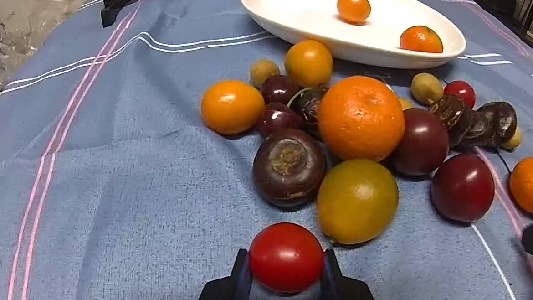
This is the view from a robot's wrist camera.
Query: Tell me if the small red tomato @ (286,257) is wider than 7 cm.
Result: No
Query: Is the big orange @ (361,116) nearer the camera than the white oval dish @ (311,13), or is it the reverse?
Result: The big orange
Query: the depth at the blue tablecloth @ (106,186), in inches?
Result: About 5.7 in
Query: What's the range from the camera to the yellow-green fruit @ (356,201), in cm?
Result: About 11.5 cm
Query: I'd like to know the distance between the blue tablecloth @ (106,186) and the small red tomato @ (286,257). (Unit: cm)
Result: About 12.0 cm
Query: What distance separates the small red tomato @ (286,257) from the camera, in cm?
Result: About 10.5 cm
